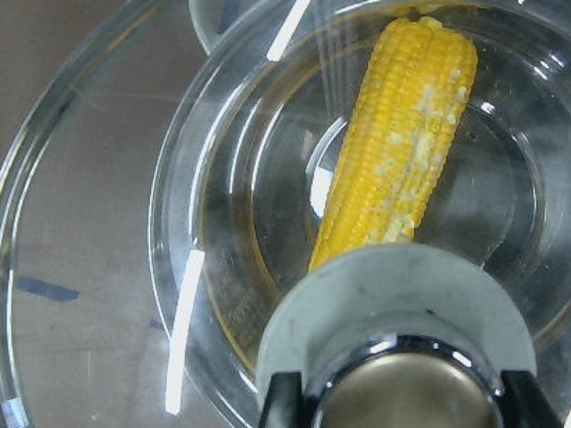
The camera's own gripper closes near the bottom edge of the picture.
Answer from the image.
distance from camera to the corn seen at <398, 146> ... 0.30 m.
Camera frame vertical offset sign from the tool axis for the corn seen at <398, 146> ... Up.
